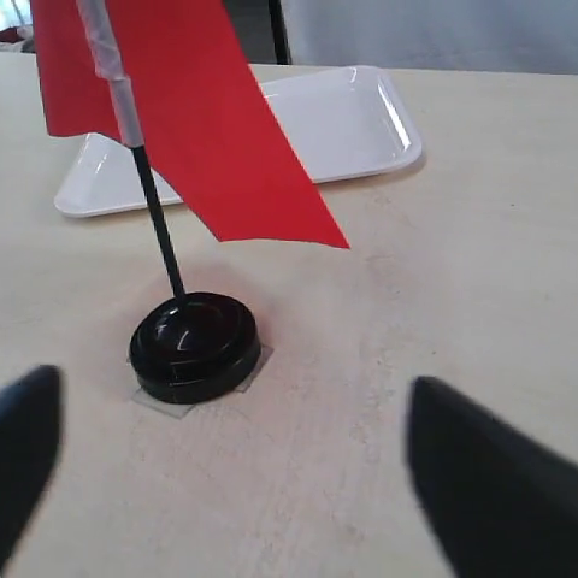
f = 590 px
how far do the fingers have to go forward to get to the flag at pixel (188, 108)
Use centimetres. about 14.5 centimetres
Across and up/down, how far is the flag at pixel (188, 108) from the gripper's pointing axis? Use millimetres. 13 millimetres to the left, 49 millimetres up
